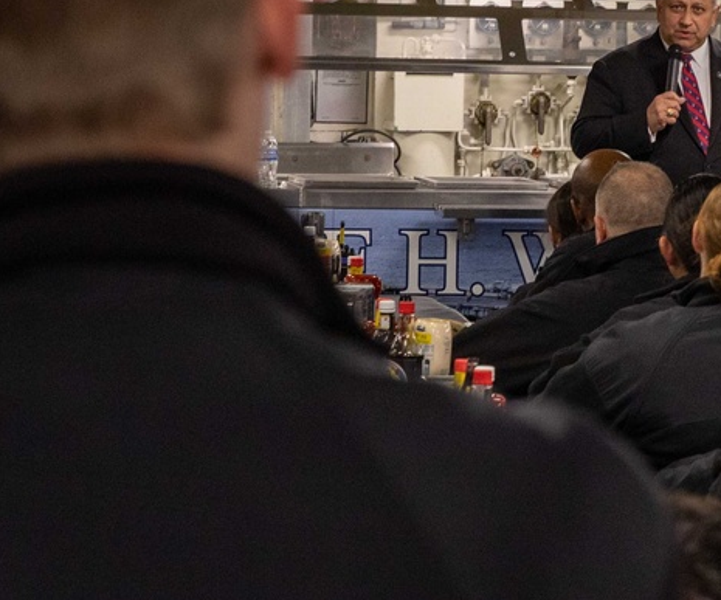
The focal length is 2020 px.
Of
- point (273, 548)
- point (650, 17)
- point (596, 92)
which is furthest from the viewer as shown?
point (650, 17)

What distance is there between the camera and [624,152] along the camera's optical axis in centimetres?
687

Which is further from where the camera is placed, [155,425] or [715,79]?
[715,79]

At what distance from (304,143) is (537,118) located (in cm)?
217

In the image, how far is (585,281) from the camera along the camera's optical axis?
5.73 meters

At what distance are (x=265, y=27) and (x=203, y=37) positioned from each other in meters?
0.06

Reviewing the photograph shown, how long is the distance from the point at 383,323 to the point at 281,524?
4916mm

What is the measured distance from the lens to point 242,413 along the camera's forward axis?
964 mm

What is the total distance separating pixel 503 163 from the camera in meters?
13.0

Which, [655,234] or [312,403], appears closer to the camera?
[312,403]

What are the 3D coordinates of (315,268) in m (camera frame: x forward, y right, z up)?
(1.05, -0.02, 0.02)

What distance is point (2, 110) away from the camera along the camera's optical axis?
1.02m

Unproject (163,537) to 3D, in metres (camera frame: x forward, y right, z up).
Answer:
(0.94, -0.09, -0.11)

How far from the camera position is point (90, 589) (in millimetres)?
942

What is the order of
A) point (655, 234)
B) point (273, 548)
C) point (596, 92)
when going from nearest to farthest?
point (273, 548) → point (655, 234) → point (596, 92)

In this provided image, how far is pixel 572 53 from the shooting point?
9.72 metres

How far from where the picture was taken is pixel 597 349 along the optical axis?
4372mm

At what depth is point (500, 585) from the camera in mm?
945

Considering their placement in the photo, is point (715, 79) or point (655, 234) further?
point (715, 79)

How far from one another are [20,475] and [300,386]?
0.45 ft

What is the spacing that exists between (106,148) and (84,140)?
12 mm

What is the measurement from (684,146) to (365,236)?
6.47ft

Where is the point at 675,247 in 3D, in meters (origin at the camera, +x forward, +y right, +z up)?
(4.97, 0.78, 0.13)
